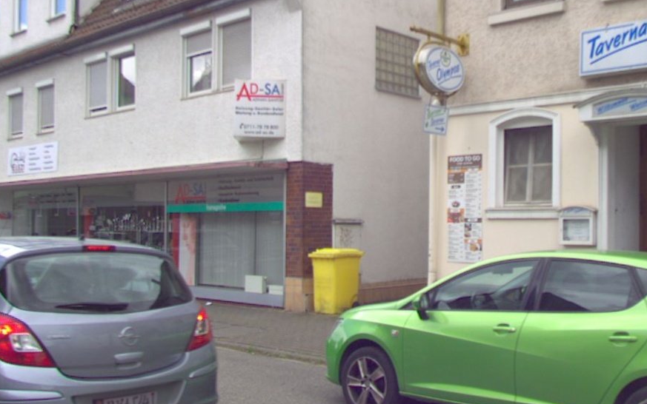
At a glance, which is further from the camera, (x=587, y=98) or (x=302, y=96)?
(x=302, y=96)

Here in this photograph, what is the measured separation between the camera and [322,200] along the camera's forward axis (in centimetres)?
1316

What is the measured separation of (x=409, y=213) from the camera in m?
14.9

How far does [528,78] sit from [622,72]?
1313 mm

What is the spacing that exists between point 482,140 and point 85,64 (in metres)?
11.8

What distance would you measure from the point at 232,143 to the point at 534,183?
6.44 metres

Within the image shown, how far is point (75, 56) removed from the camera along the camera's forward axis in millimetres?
18954

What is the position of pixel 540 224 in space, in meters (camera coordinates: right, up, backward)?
(2.87, -0.29, -9.58)

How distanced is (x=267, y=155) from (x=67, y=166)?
7765 mm

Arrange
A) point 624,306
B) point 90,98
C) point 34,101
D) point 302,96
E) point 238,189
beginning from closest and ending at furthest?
1. point 624,306
2. point 302,96
3. point 238,189
4. point 90,98
5. point 34,101

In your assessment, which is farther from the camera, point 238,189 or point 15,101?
point 15,101

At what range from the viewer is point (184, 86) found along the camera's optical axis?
615 inches

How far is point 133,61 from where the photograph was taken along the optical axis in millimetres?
17012

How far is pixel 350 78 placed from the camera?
45.0ft

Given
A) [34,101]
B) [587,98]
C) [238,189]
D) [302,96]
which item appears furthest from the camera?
[34,101]

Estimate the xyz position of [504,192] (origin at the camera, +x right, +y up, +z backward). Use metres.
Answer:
(2.51, 0.14, -10.13)

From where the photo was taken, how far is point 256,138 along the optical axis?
45.1 ft

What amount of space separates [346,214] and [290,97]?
2.30 meters

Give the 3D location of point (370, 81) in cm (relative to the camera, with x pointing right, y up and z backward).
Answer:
(90, 223, -1411)

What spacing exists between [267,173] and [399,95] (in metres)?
3.10

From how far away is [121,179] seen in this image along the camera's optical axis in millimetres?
17298

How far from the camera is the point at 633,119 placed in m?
8.86

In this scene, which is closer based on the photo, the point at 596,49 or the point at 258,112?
the point at 596,49
